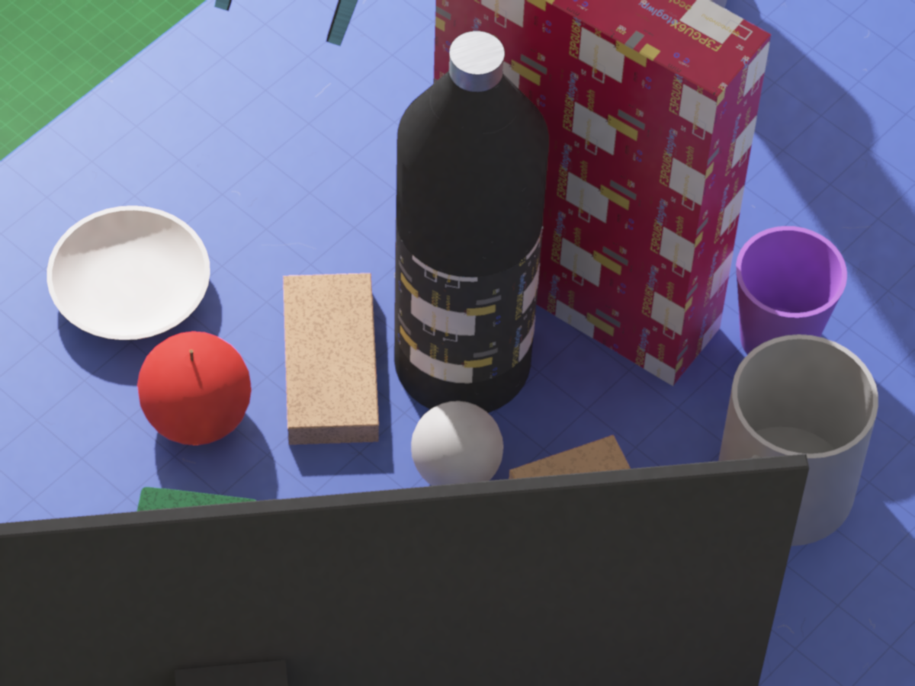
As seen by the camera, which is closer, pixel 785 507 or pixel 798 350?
pixel 785 507

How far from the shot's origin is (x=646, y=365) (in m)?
1.94

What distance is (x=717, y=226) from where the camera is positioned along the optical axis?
1834 mm

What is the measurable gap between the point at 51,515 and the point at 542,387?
320 millimetres

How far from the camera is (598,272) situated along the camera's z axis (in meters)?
1.90

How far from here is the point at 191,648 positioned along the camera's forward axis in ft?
4.91

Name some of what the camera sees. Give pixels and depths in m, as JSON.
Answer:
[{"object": "bottle", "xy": [468, 232], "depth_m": 1.759}, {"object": "cup", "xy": [787, 284], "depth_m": 1.956}]

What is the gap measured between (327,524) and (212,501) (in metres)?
0.45

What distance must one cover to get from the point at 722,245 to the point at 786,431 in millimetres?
136

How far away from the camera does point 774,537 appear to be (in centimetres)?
147.0

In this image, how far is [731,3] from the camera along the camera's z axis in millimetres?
2118

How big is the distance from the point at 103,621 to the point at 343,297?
521 mm

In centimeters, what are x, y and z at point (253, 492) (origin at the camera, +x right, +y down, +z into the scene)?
(-12.7, 9.3, 189.2)

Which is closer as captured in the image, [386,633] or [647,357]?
[386,633]

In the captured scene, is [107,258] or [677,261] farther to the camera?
[107,258]

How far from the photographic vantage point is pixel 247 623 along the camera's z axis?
1482 mm

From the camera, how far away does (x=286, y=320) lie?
1.94 m

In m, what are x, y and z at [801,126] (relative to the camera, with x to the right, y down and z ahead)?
(0.233, -0.147, 2.060)
